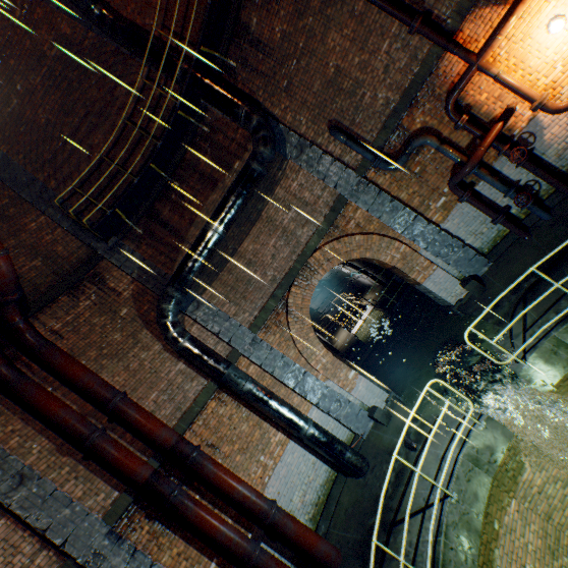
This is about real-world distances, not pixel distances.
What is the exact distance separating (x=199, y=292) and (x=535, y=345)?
8.25 m

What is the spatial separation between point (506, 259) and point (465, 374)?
3.21 m

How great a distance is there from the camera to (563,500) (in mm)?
6266

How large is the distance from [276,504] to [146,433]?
131 inches

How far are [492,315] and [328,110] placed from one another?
22.1 ft

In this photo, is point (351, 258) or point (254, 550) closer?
point (254, 550)

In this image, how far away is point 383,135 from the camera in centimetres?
868

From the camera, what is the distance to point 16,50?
9.20 meters

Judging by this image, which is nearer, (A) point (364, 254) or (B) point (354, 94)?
(B) point (354, 94)

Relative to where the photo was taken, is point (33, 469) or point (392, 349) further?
point (392, 349)

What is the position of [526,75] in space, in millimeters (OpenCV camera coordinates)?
(4991, -4256, 6988)

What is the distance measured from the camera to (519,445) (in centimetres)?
642

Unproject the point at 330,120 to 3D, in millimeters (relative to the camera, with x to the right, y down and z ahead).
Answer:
(1246, -4383, 9062)

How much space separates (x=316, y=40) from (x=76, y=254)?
28.4 ft

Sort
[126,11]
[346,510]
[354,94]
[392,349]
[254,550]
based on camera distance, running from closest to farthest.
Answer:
1. [254,550]
2. [346,510]
3. [354,94]
4. [126,11]
5. [392,349]

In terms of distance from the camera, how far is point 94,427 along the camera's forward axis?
6753mm

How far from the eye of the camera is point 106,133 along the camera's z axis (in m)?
10.2

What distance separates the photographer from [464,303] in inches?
362

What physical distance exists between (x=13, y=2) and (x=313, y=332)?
11.9 metres

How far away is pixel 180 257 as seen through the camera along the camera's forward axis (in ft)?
32.9

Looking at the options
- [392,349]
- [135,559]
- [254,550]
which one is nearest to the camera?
[135,559]

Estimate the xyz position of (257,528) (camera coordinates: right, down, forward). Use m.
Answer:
(-0.62, 5.64, 7.19)

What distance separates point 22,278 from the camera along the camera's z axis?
8.78 m
